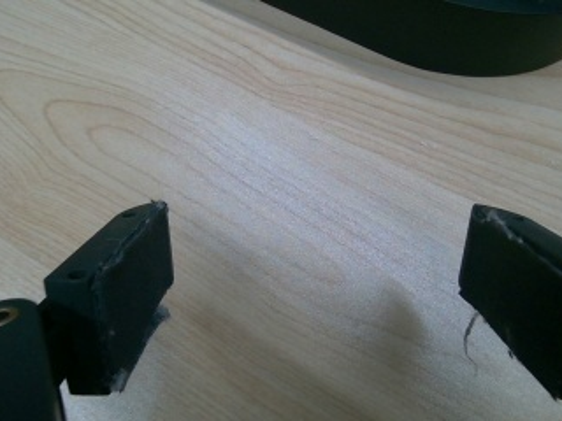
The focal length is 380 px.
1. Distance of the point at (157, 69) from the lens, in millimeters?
Roughly 152 mm.
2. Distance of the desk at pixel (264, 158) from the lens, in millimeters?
Roughly 136 mm.
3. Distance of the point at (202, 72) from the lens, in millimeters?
Roughly 152 mm.
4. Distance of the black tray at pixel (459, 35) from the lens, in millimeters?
Roughly 140 mm.
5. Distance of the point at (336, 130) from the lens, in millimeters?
Roughly 142 mm.
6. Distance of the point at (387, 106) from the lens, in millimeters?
Roughly 148 mm.
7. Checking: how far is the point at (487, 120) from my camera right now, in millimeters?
It's about 146 mm away.
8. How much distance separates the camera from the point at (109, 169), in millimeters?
It's roughly 132 mm from the lens.
